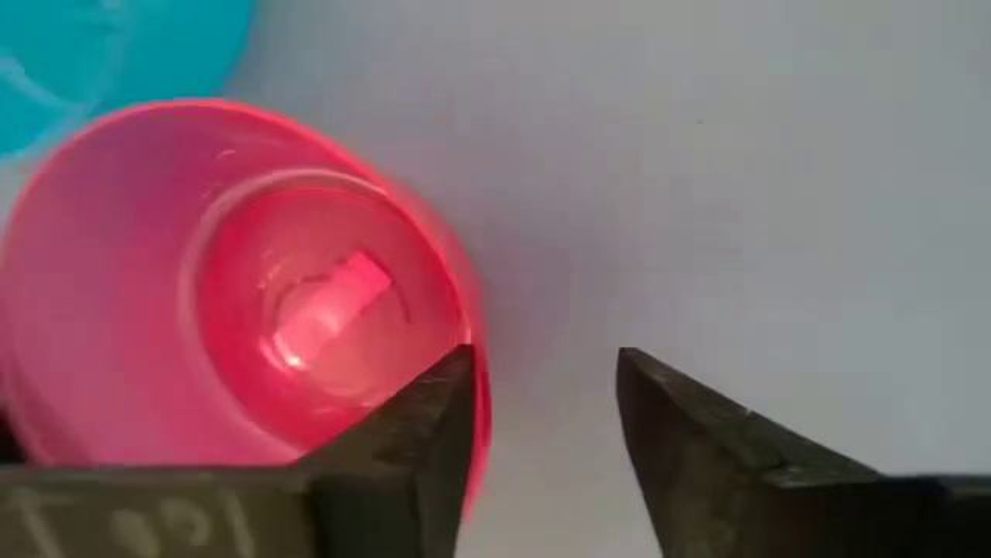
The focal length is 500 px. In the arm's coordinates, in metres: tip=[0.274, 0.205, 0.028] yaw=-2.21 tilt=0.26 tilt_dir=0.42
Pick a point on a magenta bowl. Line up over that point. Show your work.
Magenta bowl: pixel (233, 287)
Going straight down, the gripper lands at: (566, 325)
Gap right in the picture ≈ -0.090 m
Gap up in the picture ≈ 0.010 m
Picture right, in the arm's axes = (cos(yaw), sin(yaw)) = (cos(-2.21), sin(-2.21)) = (-0.597, -0.803)
Picture up, in the arm's axes = (-sin(yaw), cos(yaw)) = (0.803, -0.597)
Move = gap right × picture right + gap up × picture up = -0.090 × (-0.597, -0.803) + 0.010 × (0.803, -0.597) = (0.062, 0.066) m
Goal = tip + move = (0.274, 0.205) + (0.062, 0.066) = (0.336, 0.271) m
Distance to move = √(0.062² + 0.066²) = 0.091 m
Lined up already (within 0.02 m)? 0.091 ≥ 0.02, so no
